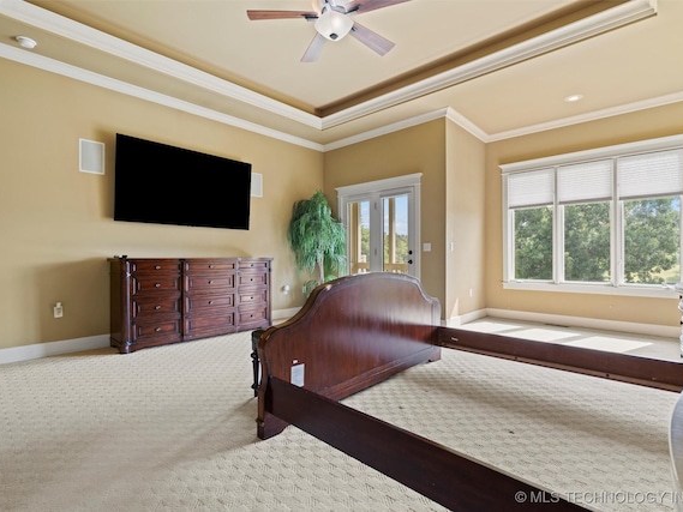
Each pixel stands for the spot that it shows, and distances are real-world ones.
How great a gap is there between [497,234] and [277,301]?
3689 mm

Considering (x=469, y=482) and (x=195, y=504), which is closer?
(x=469, y=482)

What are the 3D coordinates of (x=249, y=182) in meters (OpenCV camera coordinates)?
(-1.31, -1.05, 4.98)

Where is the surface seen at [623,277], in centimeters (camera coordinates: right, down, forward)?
(371, 28, 443)

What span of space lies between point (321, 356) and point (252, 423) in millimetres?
567

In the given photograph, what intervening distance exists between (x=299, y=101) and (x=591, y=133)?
4.06 m

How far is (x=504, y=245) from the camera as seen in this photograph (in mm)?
5411

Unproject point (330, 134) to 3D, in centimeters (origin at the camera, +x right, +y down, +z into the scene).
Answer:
(-17, -197, 562)

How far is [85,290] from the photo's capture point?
373 cm

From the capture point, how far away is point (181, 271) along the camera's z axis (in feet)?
12.8

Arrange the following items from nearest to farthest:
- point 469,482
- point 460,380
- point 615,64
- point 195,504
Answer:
point 469,482 → point 195,504 → point 460,380 → point 615,64

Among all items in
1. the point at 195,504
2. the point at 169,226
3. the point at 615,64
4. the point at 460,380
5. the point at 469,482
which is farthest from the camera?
the point at 169,226

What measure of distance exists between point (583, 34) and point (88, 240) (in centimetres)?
522

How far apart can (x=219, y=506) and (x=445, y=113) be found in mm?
4703

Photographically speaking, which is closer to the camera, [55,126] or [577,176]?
[55,126]

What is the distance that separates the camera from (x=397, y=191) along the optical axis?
5123 mm

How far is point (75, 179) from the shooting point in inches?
145

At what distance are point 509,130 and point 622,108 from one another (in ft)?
4.51

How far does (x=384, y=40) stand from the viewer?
292 cm

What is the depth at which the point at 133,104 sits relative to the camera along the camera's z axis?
160 inches

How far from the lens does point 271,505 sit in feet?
4.69

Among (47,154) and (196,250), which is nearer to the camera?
(47,154)

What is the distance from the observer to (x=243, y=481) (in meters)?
1.58
